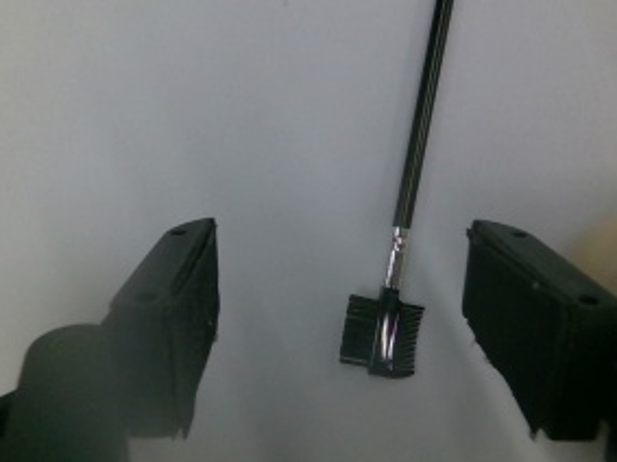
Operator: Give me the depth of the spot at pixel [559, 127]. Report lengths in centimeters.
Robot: 15.3
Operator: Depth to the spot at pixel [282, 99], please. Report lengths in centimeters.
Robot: 16.4
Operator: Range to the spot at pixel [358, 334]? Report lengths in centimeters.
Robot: 15.8
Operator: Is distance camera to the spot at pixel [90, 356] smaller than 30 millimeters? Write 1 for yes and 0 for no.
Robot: 0
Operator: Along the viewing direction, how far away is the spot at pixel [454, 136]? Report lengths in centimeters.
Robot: 15.7
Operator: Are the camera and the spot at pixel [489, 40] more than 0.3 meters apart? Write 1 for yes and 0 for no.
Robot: 0
